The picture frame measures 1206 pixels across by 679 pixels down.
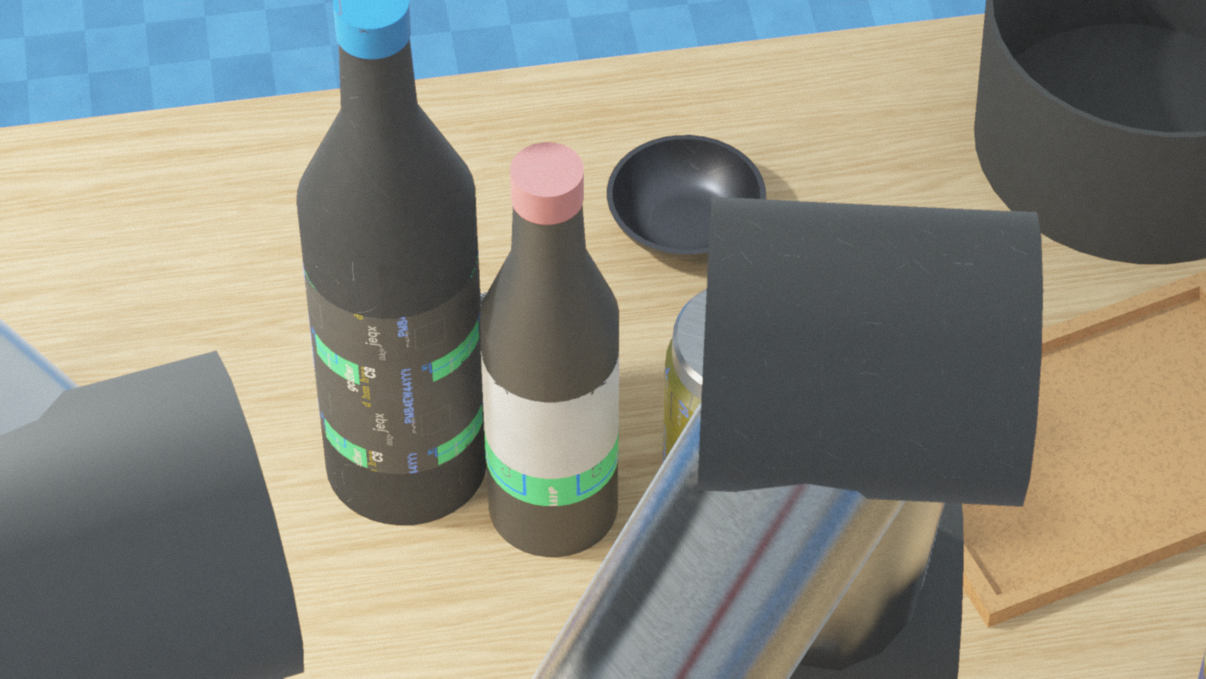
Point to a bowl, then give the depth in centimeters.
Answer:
(678, 192), 160.3 centimeters

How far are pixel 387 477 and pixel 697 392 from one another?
0.153m

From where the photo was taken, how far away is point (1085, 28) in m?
1.675

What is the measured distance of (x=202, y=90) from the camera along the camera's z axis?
269.1cm

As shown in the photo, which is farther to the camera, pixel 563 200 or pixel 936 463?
pixel 563 200

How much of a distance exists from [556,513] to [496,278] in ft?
0.429

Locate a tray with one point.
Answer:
(1103,457)

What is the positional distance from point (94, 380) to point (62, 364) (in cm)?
1.9

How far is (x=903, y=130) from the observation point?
1635 millimetres

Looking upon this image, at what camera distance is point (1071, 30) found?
1.674 m

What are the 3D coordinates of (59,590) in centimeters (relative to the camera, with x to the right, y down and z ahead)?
(-15.9, 7.4, 94.2)

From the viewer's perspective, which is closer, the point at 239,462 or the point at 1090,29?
the point at 239,462

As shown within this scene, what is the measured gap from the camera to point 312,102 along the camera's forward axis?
1.647 meters

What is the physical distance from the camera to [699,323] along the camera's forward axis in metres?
1.411

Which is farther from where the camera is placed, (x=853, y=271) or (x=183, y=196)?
(x=183, y=196)

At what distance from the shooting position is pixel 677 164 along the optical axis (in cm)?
160.3

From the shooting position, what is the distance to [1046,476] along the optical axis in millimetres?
1493

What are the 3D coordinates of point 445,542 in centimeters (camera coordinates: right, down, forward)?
(-7.2, 9.3, 147.3)

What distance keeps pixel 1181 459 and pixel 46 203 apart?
57.1 centimetres
